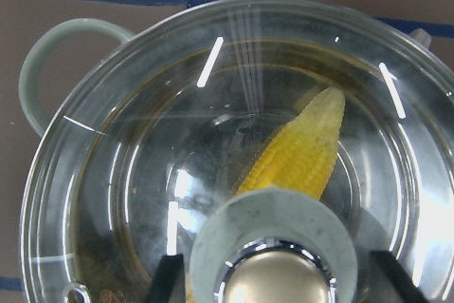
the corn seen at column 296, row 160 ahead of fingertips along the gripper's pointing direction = 3.8 inches
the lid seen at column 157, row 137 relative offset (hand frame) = 2.6 inches to the left; 1.3 inches up; 4.8 inches forward
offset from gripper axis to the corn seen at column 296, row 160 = 0.7 inches to the right; 0.9 inches up
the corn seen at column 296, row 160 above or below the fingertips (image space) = above
